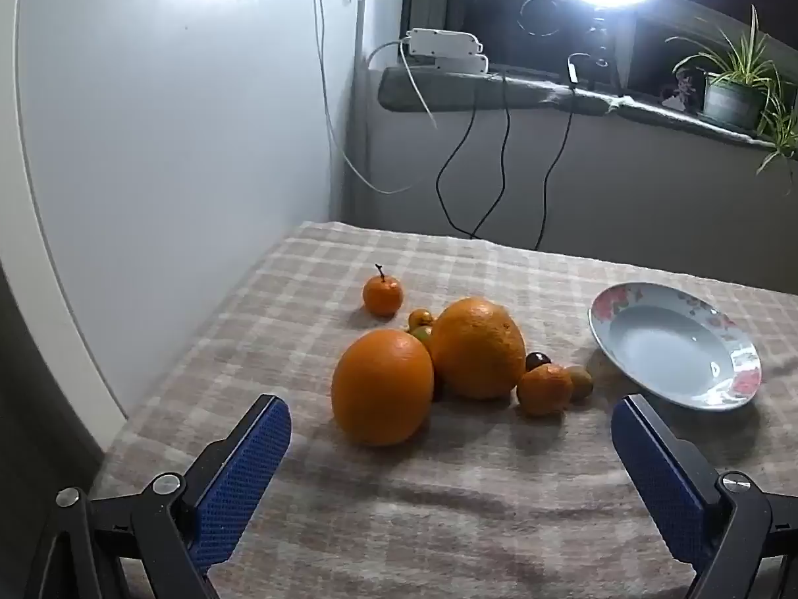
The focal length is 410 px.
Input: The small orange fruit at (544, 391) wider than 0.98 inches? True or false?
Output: True.
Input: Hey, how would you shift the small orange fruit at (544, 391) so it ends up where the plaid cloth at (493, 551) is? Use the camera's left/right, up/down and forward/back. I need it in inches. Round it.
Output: 2 inches left / 3 inches down / 3 inches back.
